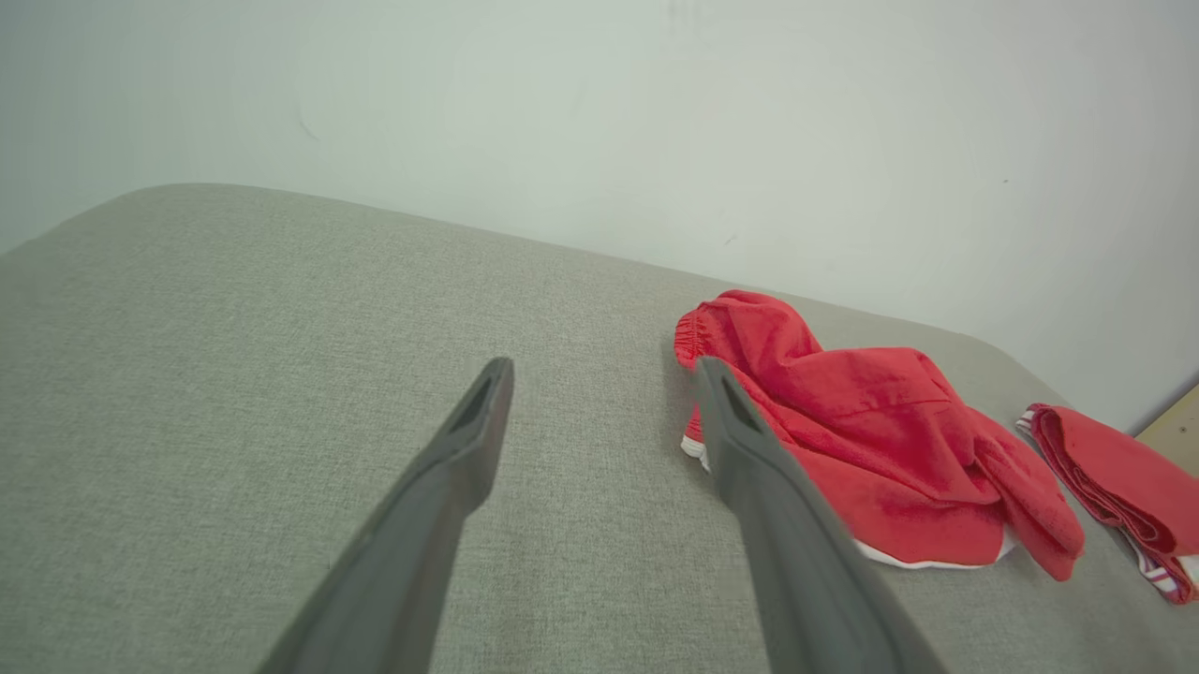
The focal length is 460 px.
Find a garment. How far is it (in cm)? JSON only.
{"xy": [930, 478], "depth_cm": 24.7}
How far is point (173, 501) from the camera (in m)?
0.18
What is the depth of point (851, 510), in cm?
23.5
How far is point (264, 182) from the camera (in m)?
0.56
